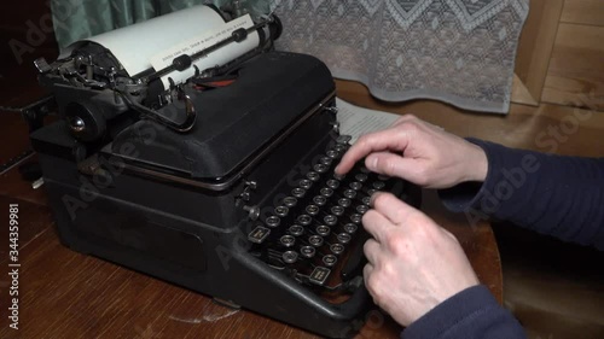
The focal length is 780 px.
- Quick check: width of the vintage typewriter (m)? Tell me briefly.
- Approximately 0.400 m.
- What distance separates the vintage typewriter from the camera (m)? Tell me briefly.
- About 0.805 m.
